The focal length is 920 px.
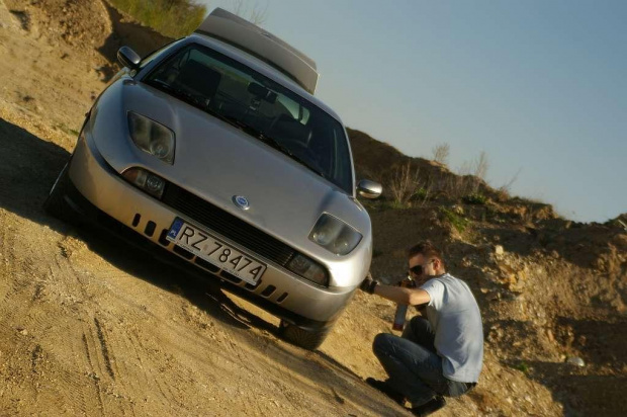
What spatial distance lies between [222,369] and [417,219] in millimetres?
9940

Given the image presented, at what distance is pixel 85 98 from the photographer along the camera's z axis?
55.5 feet

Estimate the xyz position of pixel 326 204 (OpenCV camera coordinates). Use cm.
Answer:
(8, -2, 573)

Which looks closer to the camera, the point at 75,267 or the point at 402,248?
the point at 75,267

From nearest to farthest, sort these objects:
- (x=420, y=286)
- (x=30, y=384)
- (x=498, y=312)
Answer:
1. (x=30, y=384)
2. (x=420, y=286)
3. (x=498, y=312)

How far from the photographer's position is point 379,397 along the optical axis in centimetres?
626

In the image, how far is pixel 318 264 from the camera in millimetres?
5406

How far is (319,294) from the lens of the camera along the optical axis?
543 centimetres

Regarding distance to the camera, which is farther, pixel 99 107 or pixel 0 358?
pixel 99 107

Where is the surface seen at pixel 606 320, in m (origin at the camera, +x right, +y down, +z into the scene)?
(4.09, 1.56, 12.88)

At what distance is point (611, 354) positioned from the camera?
11.8 metres

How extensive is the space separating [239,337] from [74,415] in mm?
2159

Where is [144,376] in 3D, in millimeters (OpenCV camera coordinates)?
(-766, 757, 4168)

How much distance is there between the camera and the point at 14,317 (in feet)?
13.4

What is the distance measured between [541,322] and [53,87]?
9.14m

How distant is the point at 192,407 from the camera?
13.5 feet

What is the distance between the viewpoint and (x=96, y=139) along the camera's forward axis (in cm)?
550

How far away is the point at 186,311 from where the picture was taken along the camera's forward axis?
5.41m

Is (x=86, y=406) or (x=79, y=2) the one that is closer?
(x=86, y=406)

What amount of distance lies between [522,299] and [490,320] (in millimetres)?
888

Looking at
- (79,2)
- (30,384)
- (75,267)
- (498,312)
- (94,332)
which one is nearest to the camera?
(30,384)

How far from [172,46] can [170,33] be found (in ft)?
67.6

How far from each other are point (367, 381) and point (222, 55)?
264 centimetres
